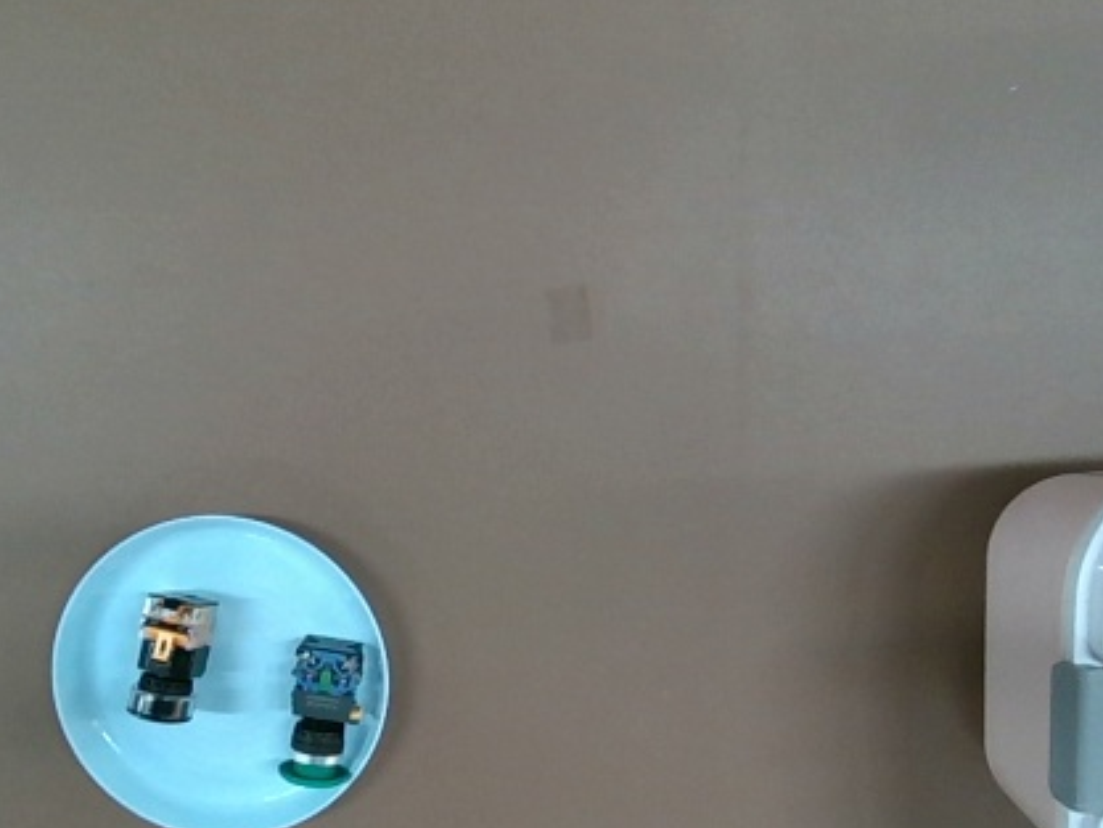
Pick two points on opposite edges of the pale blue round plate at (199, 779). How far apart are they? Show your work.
True span: about 18.6 cm
Edges: (54, 677), (387, 677)
Span in pixels = 387 - 54 = 333 px
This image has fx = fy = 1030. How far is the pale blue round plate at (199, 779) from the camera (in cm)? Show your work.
Depth = focal length * true span / span in pixels = 1030 * 18.6 / 333 = 57.5 cm
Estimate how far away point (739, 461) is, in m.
0.568
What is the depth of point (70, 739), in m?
0.568
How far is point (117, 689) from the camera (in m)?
0.580
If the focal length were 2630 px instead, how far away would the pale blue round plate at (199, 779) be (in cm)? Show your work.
Depth = focal length * true span / span in pixels = 2630 * 18.6 / 333 = 146.9 cm
